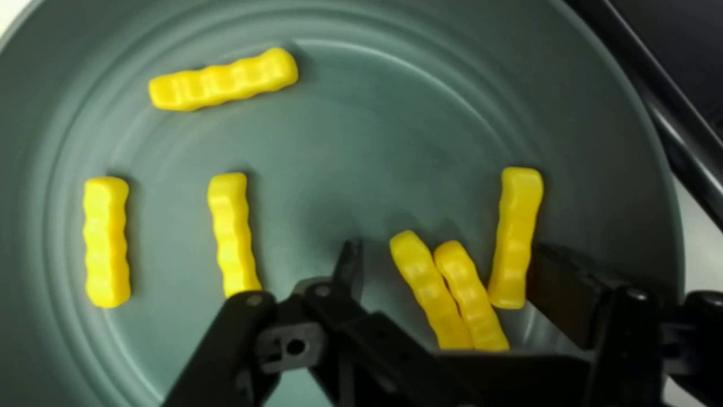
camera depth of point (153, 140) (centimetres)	16.3
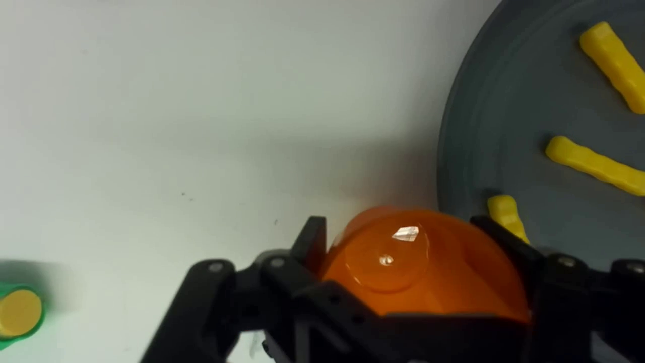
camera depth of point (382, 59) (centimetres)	21.2
